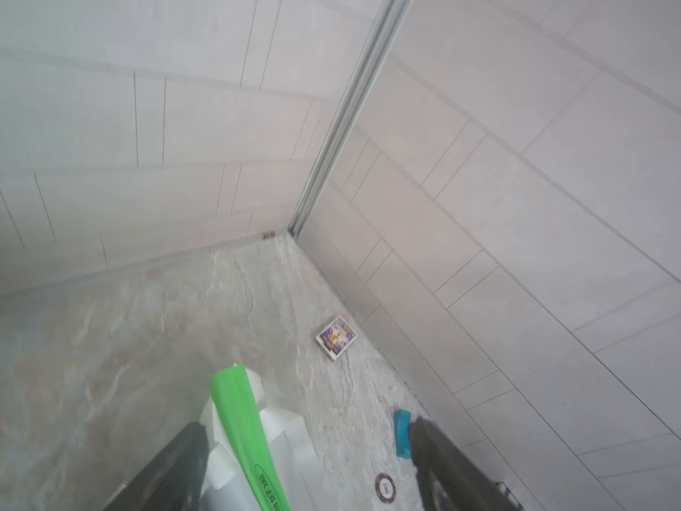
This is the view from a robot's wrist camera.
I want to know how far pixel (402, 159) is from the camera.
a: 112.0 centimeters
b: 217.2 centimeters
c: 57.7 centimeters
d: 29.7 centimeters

c

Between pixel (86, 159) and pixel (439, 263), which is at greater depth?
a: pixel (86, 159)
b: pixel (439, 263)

b

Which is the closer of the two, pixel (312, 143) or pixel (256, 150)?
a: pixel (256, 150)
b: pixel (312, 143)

a

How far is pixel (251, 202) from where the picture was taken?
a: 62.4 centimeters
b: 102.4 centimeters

a

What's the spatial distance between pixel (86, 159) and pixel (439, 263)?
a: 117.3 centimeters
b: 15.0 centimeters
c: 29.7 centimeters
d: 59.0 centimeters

d

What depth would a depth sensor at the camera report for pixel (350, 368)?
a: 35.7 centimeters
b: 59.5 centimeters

b

